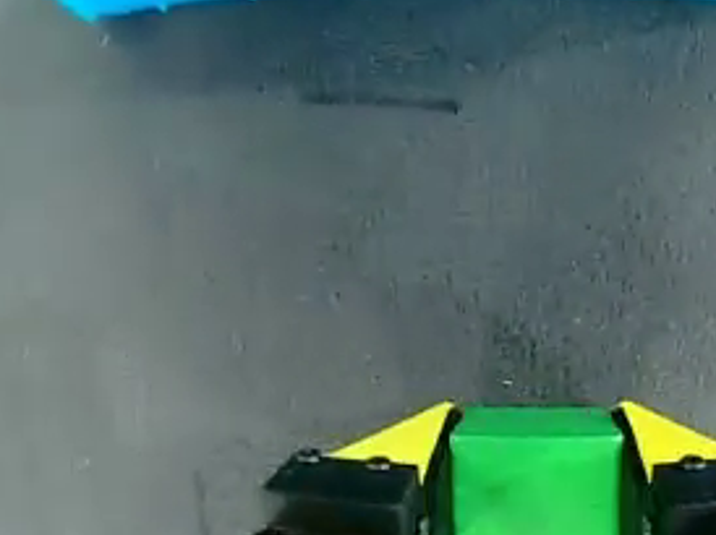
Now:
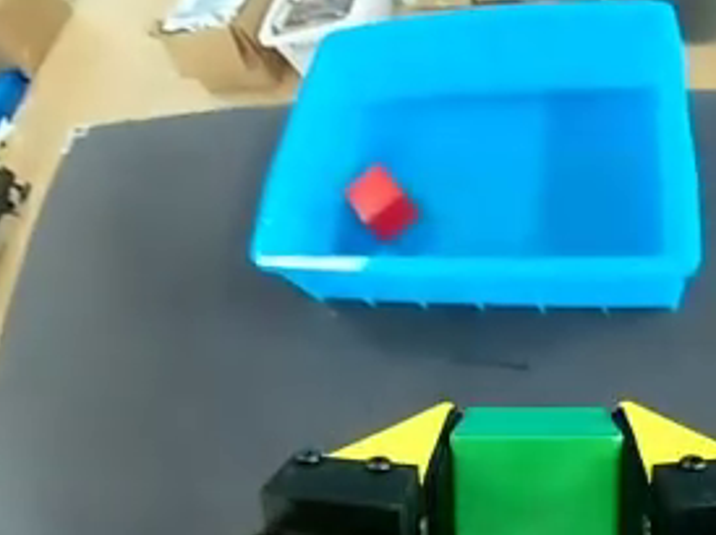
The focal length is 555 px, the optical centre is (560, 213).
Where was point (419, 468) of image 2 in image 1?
on the gripper
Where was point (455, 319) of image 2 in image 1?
[293, 7]
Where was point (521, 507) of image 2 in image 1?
moved
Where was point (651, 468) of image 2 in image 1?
on the gripper
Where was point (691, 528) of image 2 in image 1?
on the gripper
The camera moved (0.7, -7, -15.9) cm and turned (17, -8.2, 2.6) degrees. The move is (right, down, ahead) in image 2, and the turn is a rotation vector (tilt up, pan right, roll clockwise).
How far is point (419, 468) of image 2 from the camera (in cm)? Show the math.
Same point in image 1: it moves with the camera, so can't triangulate
Estimated depth ≈ 8.1 cm
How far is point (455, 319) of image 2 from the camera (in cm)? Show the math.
Same point in image 1: (293, 7)
Lens distortion: too large to triangulate
Estimated depth ≈ 30.1 cm
